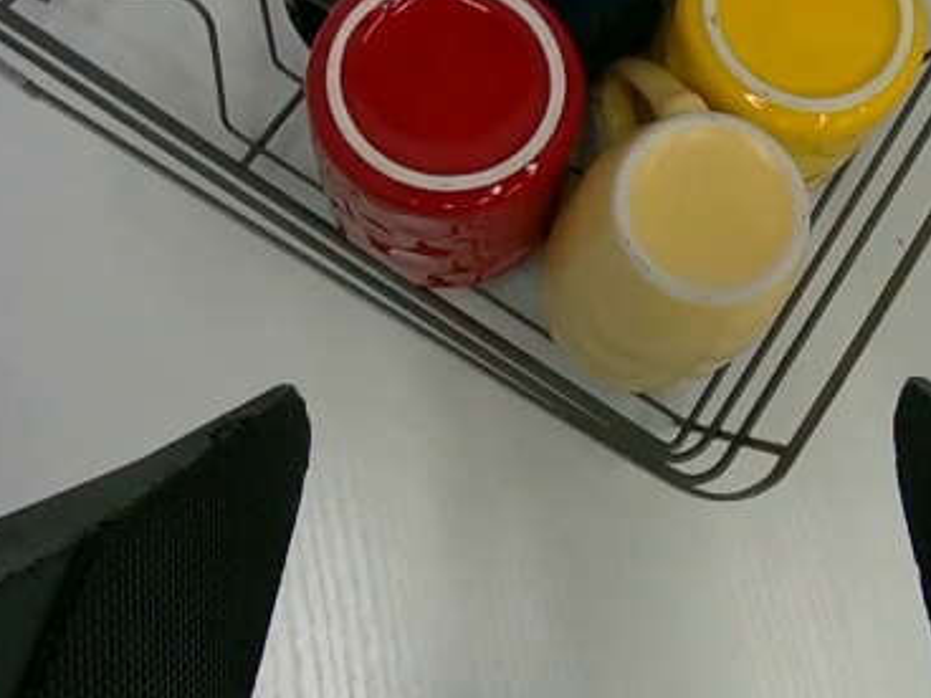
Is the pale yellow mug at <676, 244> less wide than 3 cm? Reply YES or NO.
NO

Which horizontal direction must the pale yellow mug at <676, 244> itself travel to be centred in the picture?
Left

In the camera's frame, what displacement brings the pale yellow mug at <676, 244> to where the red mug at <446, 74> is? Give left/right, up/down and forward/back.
Left by 6.6 cm, up by 5.1 cm, forward by 2.0 cm

